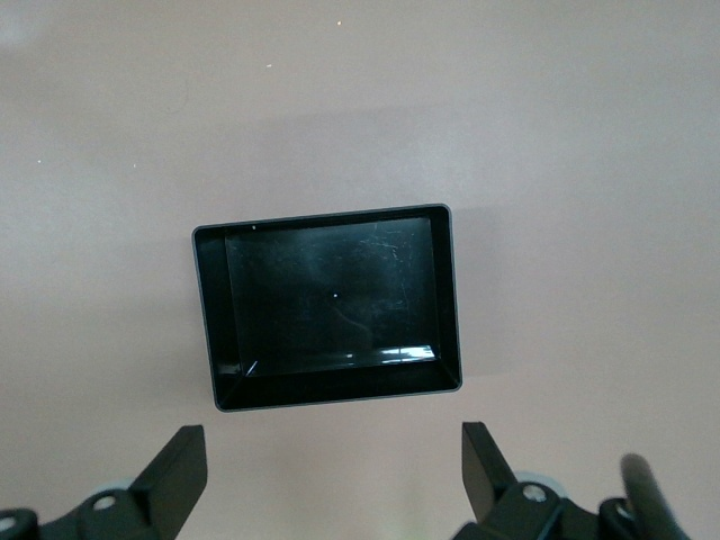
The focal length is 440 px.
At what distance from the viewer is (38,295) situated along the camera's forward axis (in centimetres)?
64.5

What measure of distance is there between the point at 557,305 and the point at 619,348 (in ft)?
0.384

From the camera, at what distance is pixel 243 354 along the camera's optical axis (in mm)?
651

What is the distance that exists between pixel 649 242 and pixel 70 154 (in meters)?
0.852

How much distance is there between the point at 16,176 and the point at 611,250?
875 mm

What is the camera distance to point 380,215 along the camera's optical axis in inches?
23.20

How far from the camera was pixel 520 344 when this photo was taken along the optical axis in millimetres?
651

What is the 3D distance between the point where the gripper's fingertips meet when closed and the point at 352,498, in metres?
0.597

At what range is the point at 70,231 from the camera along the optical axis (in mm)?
635

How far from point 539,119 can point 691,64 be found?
0.221 meters

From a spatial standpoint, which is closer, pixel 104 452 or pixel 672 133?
pixel 672 133

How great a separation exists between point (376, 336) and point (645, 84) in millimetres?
523

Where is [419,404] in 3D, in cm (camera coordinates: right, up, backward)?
(8.6, -20.2, -66.3)

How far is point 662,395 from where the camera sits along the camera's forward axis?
0.658 m

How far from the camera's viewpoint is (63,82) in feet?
2.008

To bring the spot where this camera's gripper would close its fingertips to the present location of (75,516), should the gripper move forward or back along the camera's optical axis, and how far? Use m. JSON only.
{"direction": "back", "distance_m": 0.064}

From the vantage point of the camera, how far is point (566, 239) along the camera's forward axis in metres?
0.632

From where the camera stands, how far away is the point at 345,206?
631 mm

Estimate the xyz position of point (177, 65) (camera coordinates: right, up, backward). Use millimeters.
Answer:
(-262, 290, -608)

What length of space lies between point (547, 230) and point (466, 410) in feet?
0.968

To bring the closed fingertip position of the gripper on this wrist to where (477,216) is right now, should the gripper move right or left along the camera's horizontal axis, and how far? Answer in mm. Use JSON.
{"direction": "right", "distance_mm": 177}

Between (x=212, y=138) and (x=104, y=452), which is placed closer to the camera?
(x=212, y=138)

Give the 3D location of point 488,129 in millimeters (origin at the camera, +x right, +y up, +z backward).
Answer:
(179, 201, -615)

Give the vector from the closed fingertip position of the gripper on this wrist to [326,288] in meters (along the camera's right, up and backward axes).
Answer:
(-0.042, 0.035, -0.478)

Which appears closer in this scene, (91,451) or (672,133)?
(672,133)
